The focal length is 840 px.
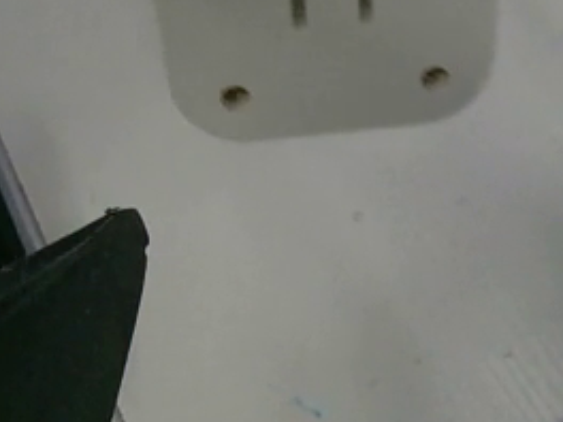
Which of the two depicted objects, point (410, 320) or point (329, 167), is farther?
point (329, 167)

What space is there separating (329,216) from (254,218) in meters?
0.040

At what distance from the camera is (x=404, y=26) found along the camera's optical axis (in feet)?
0.460

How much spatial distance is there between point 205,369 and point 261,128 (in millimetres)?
246

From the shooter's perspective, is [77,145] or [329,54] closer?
[329,54]

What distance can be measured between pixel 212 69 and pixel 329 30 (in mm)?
21

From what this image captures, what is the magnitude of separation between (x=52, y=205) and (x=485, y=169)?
0.244 metres

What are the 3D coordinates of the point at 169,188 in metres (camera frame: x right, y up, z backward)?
(-0.053, 0.012, -0.417)

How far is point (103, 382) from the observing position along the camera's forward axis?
13.8cm

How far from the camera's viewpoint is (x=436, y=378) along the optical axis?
12.55 inches

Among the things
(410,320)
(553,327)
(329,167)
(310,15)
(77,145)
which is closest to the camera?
(310,15)

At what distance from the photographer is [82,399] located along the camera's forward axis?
0.129 m

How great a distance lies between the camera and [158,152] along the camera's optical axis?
16.80 inches

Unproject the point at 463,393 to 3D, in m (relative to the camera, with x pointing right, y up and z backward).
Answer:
(0.068, -0.067, -0.311)

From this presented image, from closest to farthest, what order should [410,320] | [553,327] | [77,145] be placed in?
1. [553,327]
2. [410,320]
3. [77,145]

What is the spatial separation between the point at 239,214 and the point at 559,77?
0.156m

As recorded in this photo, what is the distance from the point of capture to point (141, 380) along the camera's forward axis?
0.401 metres

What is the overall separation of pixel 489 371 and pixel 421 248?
55 mm

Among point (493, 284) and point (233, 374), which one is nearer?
point (493, 284)

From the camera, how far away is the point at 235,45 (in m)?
0.142

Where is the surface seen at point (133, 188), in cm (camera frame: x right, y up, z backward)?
(-7.2, 1.2, -43.1)

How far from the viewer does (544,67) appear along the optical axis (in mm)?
317

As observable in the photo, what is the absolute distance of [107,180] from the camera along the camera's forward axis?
1.452ft
